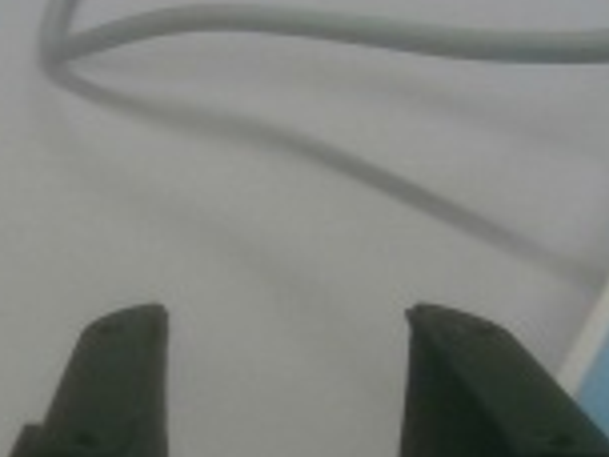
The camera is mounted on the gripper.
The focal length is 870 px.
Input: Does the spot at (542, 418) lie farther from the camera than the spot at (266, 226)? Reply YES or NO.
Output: NO
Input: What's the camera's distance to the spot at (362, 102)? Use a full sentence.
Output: The picture puts the spot at (362, 102) at a depth of 11 inches.
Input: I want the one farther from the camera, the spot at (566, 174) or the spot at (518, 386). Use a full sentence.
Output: In terms of distance to the camera, between the spot at (566, 174) and the spot at (518, 386) the larger belongs to the spot at (566, 174).
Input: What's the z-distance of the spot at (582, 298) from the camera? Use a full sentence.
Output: Relative to the camera, the spot at (582, 298) sits at a depth of 9 inches.
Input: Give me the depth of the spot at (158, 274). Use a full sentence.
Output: From the lens, the spot at (158, 274) is about 9 inches away.
